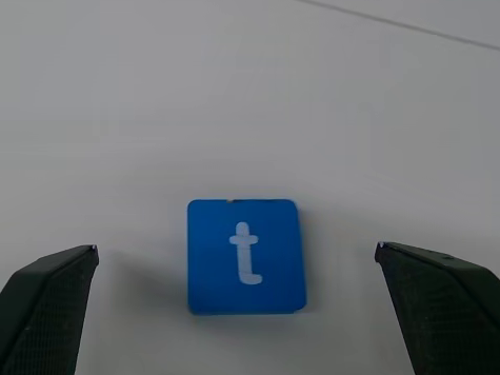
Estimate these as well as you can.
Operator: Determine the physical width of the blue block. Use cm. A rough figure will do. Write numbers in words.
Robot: three centimetres
